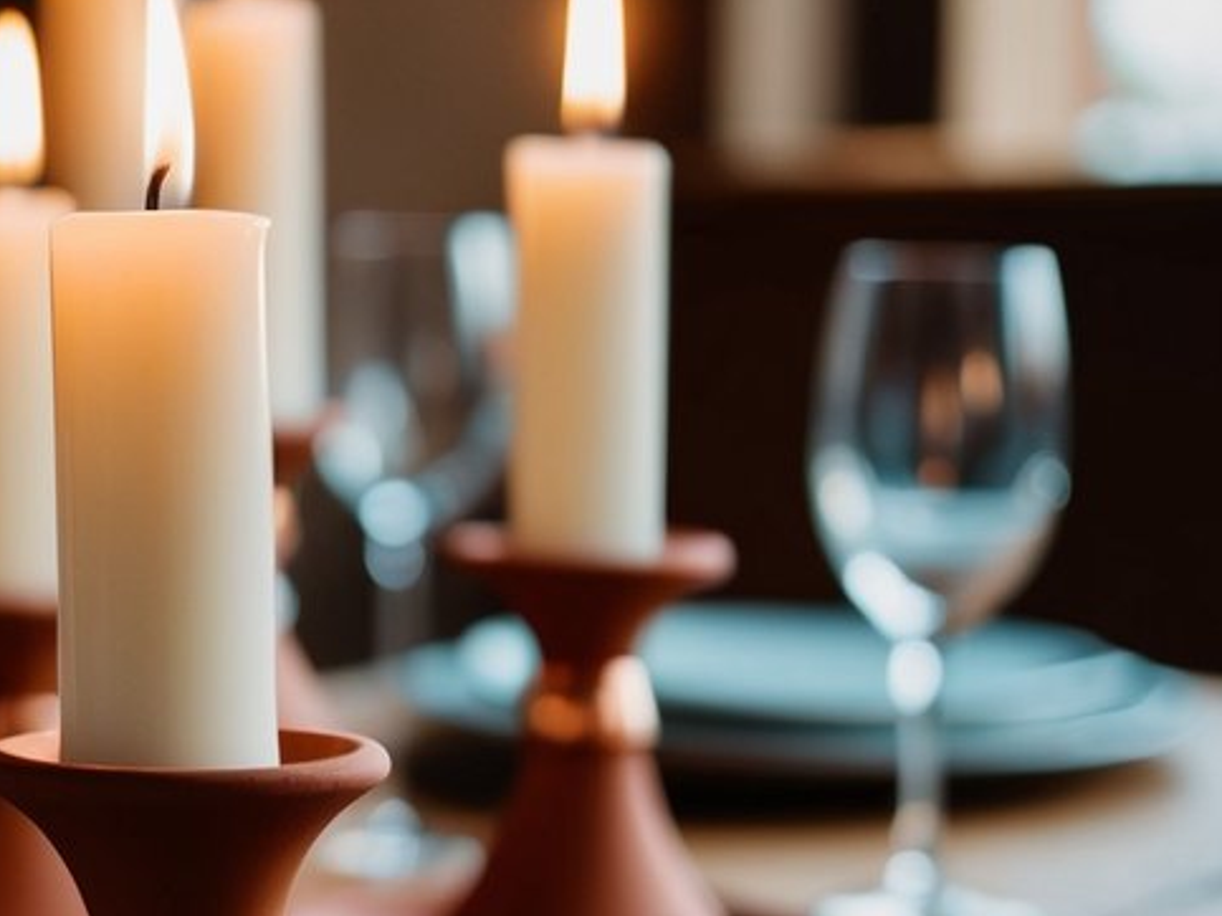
> What's the camera's distance to the teal plate at (836, 694)?
1.70 metres
> Of the spot at pixel (277, 97) and the spot at pixel (180, 593), which lies nearer to the camera?
The spot at pixel (180, 593)
> the spot at pixel (471, 373) further than 3.1 metres from cam
No
> I want to know how far the spot at pixel (92, 61) is from the camera.
1.38 metres
> dist the teal plate at (836, 694) to the spot at pixel (180, 593)?
0.84 metres
